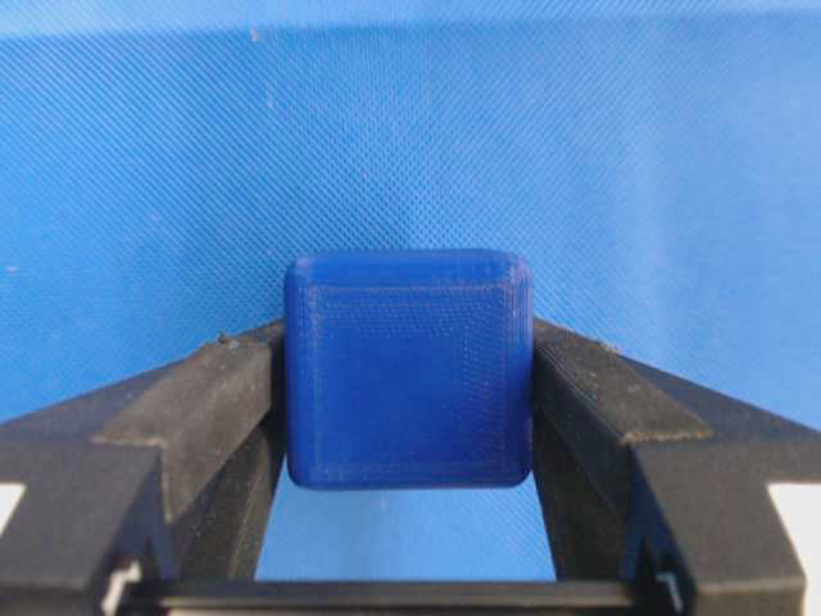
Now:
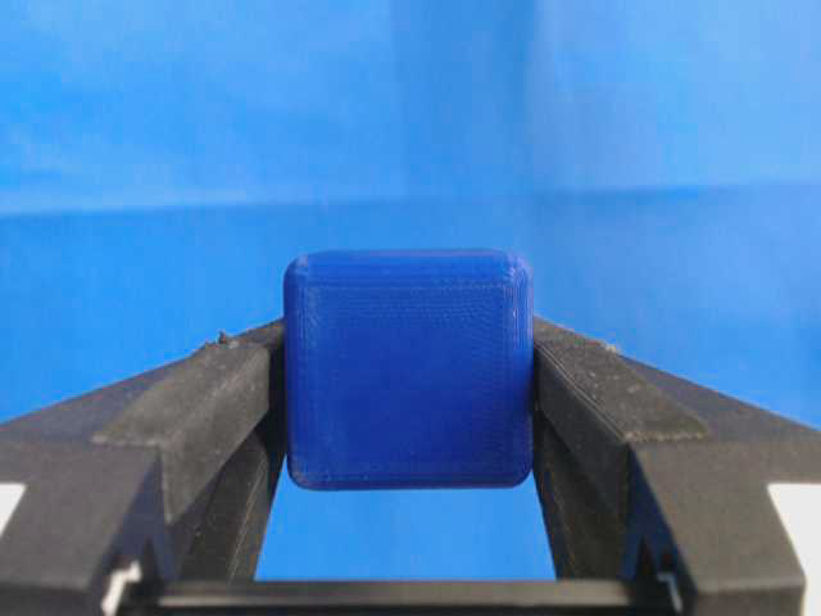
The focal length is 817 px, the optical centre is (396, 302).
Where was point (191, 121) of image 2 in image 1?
out of view
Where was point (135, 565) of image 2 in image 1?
on the gripper
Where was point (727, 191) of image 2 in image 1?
out of view
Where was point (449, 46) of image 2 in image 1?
out of view
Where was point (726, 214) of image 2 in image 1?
out of view
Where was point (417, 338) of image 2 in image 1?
moved
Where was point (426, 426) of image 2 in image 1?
moved
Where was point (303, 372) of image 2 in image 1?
moved
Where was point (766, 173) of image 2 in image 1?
out of view
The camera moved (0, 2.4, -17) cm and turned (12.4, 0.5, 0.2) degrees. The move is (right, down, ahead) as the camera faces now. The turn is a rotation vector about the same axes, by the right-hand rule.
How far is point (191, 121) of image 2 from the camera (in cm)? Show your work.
Match in image 1: out of view, so can't triangulate
Depth by eye ~ 35.4 cm
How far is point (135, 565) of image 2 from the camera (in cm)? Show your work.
Match in image 1: it moves with the camera, so can't triangulate
Depth by eye ~ 9.2 cm
